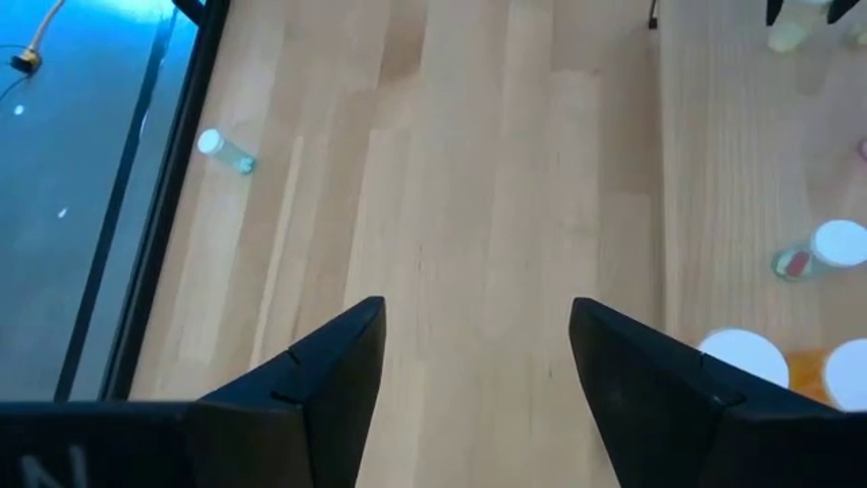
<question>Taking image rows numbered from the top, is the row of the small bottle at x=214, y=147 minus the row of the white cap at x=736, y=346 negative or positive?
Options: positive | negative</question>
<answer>negative</answer>
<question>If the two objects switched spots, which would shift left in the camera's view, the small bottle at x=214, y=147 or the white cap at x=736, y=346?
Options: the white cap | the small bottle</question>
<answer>the white cap</answer>
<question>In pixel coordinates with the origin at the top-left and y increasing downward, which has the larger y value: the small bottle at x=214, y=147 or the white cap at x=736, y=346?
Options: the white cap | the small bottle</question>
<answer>the white cap</answer>
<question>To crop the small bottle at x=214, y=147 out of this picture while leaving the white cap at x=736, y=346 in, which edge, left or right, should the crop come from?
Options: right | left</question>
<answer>left</answer>
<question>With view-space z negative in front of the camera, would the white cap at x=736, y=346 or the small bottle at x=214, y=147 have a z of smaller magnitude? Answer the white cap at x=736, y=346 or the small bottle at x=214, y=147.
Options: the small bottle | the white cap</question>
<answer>the white cap</answer>
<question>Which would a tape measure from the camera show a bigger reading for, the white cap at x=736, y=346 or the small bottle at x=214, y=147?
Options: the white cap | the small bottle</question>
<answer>the small bottle</answer>
